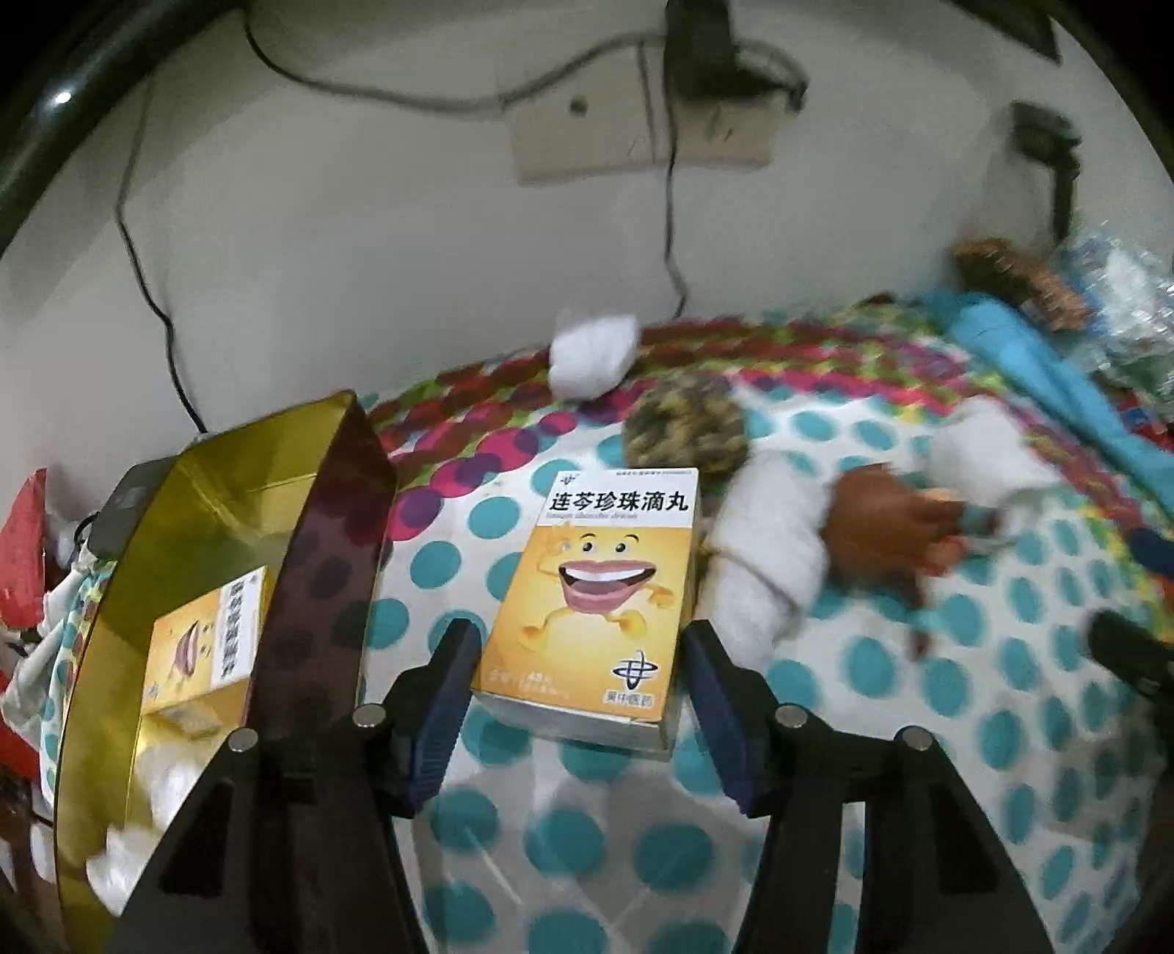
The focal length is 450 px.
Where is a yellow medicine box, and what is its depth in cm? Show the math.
Position in the image: (610, 588)
Opposite edges: (510, 586), (690, 612)
Apparent size = sqrt((690 - 510)**2 + (612 - 586)**2) = 182 px
Real size ~ 5.3 cm
Distance from the camera = focal length * real size / apparent size = 450 * 5.3 / 182 = 13.1 cm
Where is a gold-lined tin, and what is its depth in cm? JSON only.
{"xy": [221, 470], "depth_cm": 21.9}
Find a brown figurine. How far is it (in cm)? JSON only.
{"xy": [881, 529], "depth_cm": 12.6}
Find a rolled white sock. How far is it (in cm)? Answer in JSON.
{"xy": [771, 558], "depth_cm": 12.5}
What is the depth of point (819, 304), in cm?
30.3
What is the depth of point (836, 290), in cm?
29.7
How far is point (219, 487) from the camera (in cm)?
22.6
